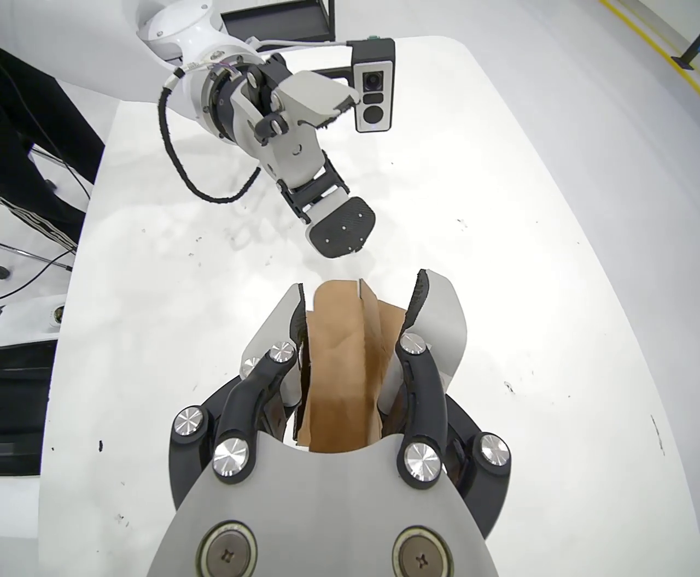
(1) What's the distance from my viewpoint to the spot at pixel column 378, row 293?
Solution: roughly 269 mm
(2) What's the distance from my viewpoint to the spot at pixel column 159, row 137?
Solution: roughly 371 mm
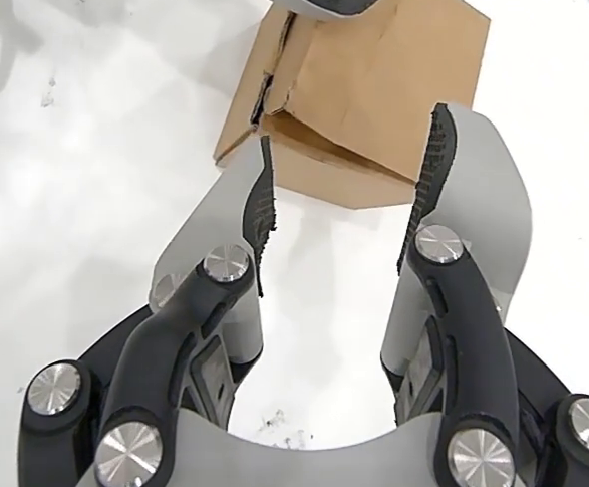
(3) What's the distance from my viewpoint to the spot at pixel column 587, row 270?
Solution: roughly 310 mm
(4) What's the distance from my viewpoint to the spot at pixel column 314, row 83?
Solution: roughly 164 mm
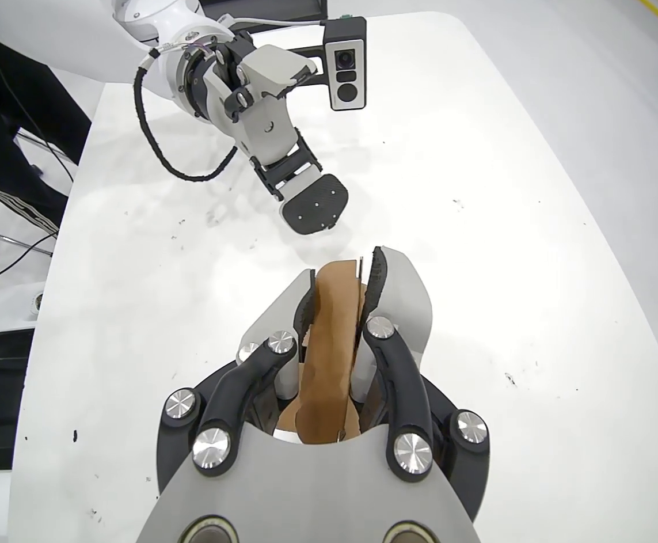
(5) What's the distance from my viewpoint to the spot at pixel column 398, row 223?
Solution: roughly 287 mm
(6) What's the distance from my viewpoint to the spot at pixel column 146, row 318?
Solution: roughly 264 mm
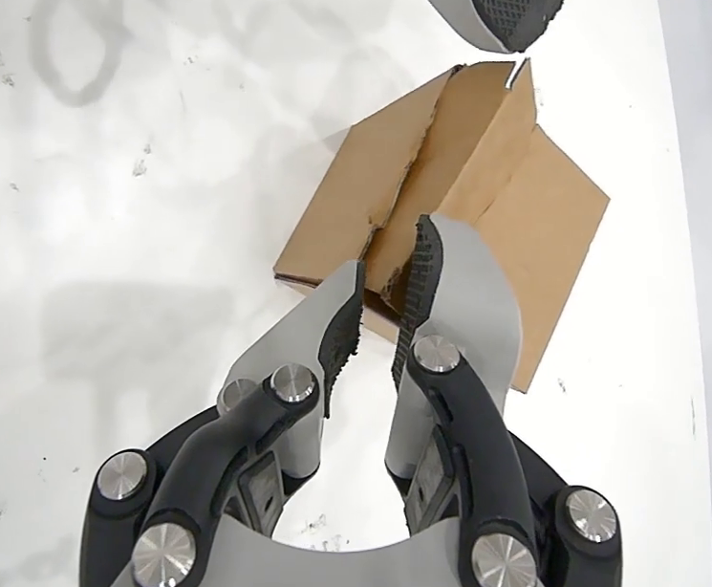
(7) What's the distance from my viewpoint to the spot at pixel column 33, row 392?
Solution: roughly 174 mm
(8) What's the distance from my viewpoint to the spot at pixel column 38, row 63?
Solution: roughly 162 mm
